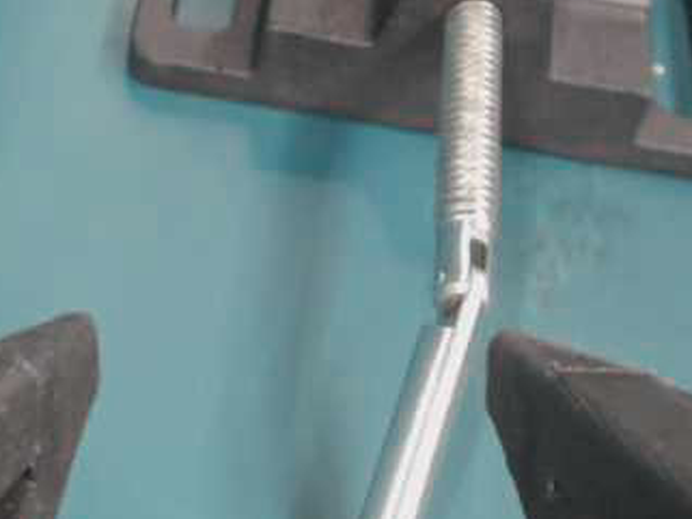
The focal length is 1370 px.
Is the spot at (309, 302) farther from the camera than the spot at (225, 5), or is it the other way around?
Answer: The spot at (225, 5)
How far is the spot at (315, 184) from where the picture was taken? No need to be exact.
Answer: 13 in
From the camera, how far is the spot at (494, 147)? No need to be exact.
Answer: 11 in
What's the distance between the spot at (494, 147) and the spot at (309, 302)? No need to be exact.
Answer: 2 in
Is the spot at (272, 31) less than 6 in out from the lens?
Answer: No
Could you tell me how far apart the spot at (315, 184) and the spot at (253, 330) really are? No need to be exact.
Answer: 2 in
